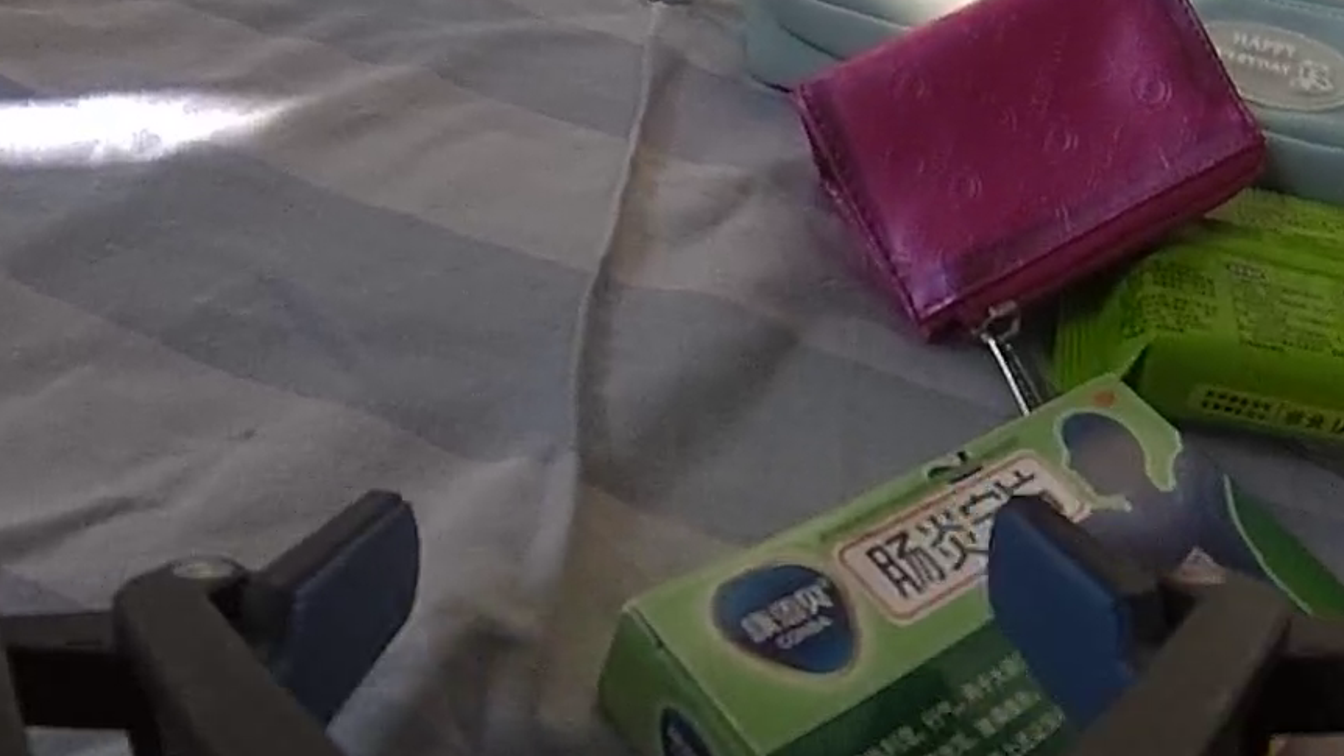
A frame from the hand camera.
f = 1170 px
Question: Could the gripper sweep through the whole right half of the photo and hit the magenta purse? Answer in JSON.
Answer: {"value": "yes"}

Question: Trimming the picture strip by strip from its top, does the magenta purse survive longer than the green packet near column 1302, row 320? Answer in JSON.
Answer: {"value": "no"}

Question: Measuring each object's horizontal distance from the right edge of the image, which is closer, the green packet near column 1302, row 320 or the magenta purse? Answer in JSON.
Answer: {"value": "the green packet"}

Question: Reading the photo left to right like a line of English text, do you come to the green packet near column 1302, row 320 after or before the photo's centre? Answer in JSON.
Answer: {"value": "after"}

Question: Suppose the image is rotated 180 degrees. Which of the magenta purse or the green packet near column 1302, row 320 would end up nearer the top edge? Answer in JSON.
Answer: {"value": "the green packet"}

